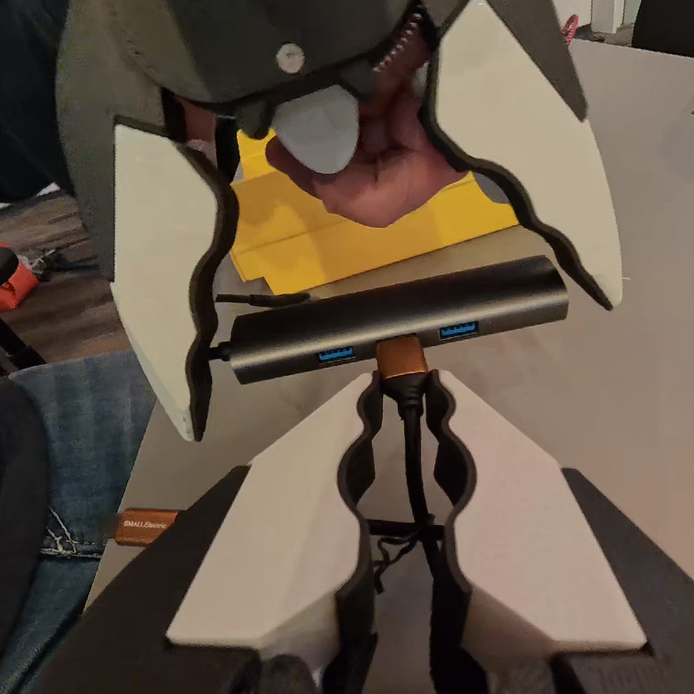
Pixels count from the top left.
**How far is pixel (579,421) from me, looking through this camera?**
229 mm

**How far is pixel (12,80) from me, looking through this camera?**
246 mm

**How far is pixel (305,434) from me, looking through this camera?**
104 mm

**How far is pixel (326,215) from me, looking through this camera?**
401 mm

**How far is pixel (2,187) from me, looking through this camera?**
318 mm

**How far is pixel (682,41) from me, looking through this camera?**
1048 mm

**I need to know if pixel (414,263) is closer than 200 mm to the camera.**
no

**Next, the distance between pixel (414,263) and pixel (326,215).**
87 mm

